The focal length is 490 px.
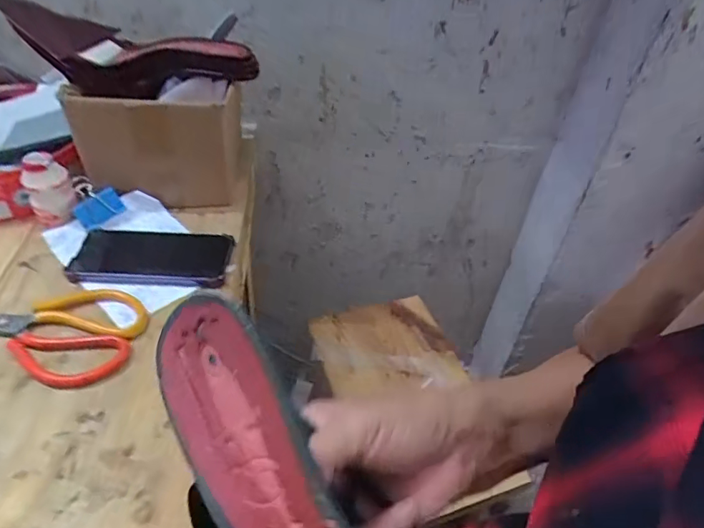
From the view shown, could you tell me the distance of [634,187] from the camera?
770 mm

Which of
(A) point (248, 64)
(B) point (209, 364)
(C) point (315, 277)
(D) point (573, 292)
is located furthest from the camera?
(C) point (315, 277)

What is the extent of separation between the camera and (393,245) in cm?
100.3

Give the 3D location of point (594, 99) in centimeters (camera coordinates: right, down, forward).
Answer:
(37.5, -25.4, 75.0)

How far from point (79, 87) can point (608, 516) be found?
2.139 ft

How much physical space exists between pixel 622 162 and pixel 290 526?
76.1cm

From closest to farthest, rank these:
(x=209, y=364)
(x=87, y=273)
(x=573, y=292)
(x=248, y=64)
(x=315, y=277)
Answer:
(x=209, y=364)
(x=87, y=273)
(x=248, y=64)
(x=573, y=292)
(x=315, y=277)

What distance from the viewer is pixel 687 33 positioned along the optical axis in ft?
1.99

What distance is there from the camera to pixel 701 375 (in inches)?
7.92

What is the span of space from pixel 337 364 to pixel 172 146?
366 mm

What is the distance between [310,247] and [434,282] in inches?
10.92

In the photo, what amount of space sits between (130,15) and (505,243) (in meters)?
0.77

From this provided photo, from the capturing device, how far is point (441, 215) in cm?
96.2

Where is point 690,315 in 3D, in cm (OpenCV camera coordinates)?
(15.3, 2.4, 22.1)

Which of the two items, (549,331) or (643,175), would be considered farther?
(549,331)

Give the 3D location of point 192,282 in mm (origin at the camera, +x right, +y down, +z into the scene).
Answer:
(-171, 19, 530)

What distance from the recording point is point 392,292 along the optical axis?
1.08m

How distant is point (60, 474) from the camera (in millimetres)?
382

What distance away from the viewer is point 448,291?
106.7 cm

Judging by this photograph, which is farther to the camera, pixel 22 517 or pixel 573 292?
pixel 573 292

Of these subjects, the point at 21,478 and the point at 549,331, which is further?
the point at 549,331

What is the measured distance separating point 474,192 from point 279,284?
1.482 ft

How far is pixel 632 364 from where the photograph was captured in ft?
0.77
